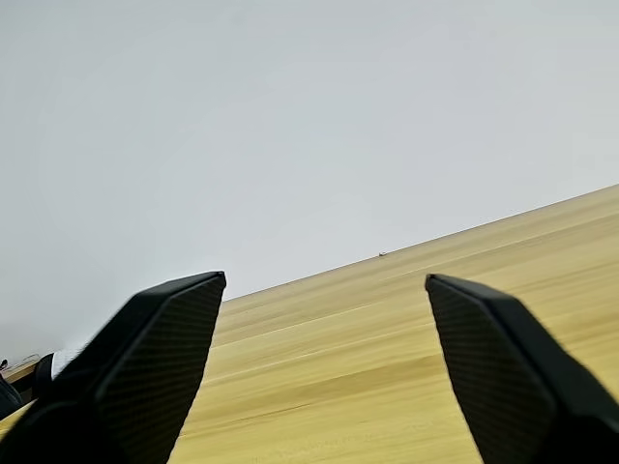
**I'd like the distance from the camera to point <196, 278>.**
About 85 millimeters.

**I'd like the distance from the camera to point <385, 154>.**
About 642 millimeters.

**I'd like the distance from the camera to point <253, 172>.**
About 672 millimeters.

**I'd like the distance from the camera to point <203, 76>.**
About 622 millimeters.

**I'd like the distance from the camera to point <517, 270>.**
About 421 millimeters.

**I'd like the distance from the camera to point <486, 247>.**
About 549 millimeters.

**depth from camera for point <298, 397>**
About 296 millimeters.

